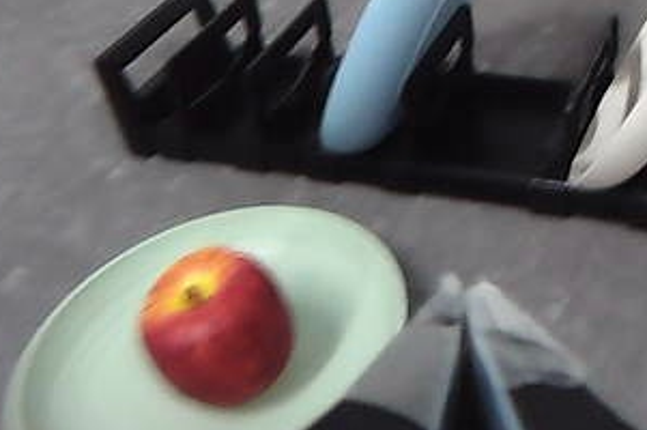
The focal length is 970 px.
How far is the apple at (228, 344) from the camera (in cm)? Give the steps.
Real size ≈ 7.6 cm
Edges: (174, 263), (260, 392)
Size in the image = √((260 - 174)² + (392 - 263)²) = 155 px
Depth = focal length · real size / size in the image = 970 · 7.6 / 155 = 47.6 cm
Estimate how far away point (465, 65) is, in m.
0.66
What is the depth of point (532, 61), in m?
0.71
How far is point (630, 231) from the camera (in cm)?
55.7
